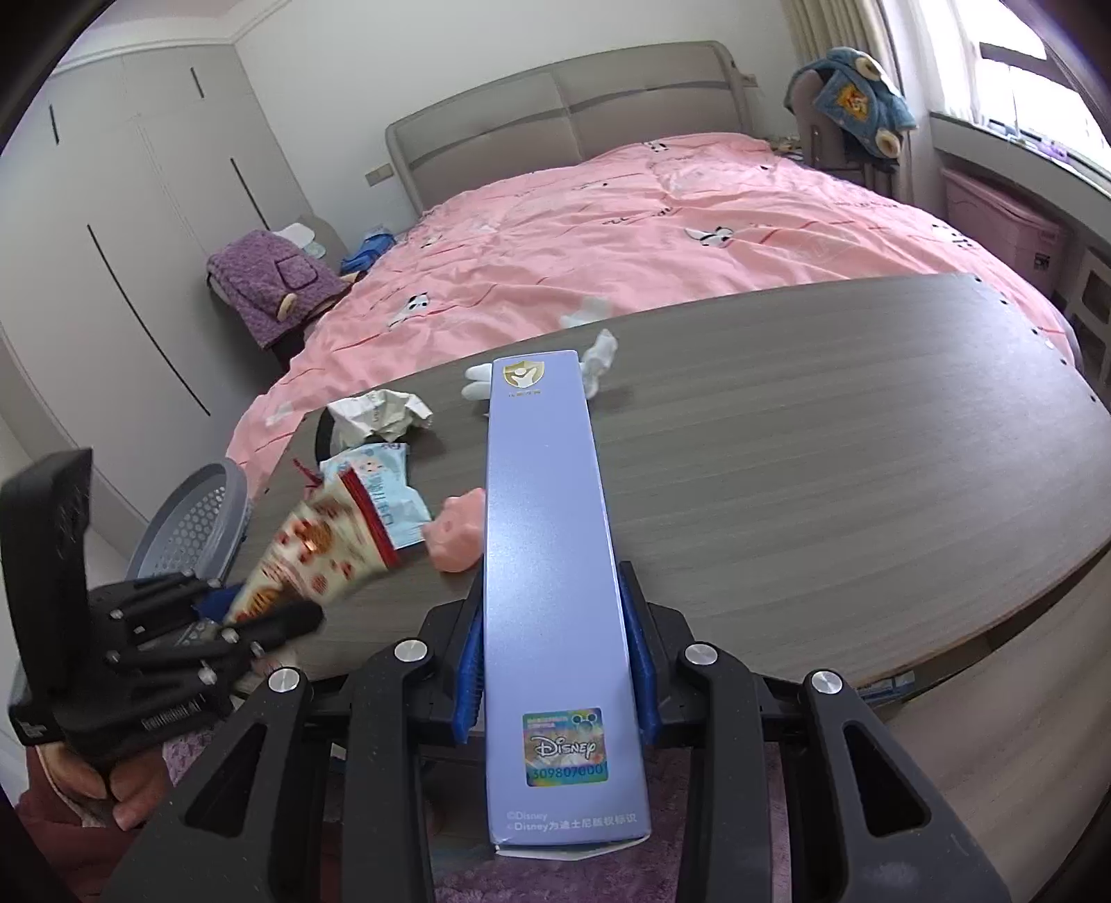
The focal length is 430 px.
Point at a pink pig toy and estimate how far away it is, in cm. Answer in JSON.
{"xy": [454, 534], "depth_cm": 20.2}
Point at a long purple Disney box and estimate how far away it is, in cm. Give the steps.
Pixel: (549, 542)
Edges: (483, 607), (620, 593)
Size in the image = √((620 - 483)² + (607 - 593)²) = 138 px
Actual size ≈ 3.0 cm
Depth = focal length × actual size / size in the image = 430 × 3.0 / 138 = 9.3 cm
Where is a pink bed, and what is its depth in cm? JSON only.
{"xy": [625, 229], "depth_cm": 67.1}
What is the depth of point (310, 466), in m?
0.352
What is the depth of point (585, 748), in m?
0.068
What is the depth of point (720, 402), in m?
0.248
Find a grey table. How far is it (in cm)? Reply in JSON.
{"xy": [833, 451], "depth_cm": 19.8}
